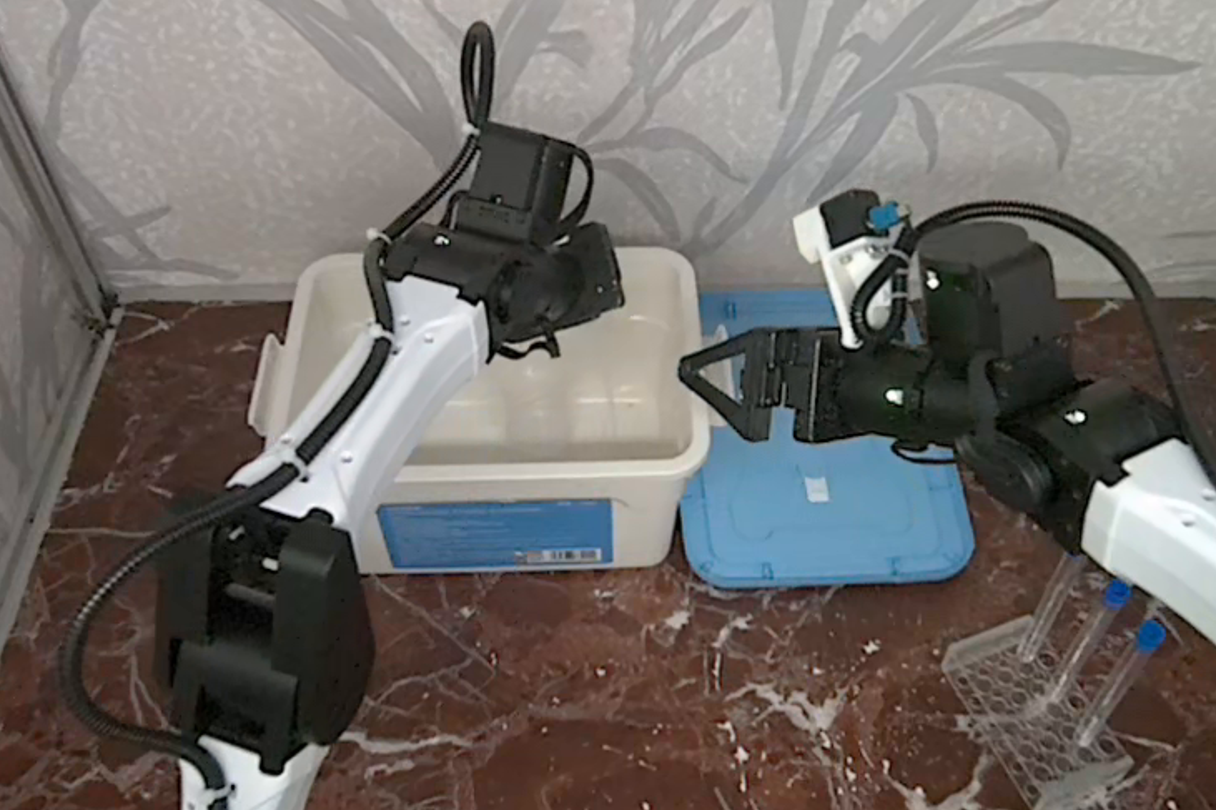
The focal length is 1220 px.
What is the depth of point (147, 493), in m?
1.084
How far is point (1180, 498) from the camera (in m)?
0.557
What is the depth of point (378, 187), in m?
1.181
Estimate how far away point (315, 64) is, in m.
1.078
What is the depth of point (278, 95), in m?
1.102
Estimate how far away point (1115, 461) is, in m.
0.578
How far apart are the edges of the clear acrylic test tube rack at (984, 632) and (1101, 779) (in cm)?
13.2
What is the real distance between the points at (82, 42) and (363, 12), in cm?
24.7
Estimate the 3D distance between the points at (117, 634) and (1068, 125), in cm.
95.0
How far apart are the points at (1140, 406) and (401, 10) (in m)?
0.707
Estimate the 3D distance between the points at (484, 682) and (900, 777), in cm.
32.7
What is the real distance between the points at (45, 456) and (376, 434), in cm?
69.0
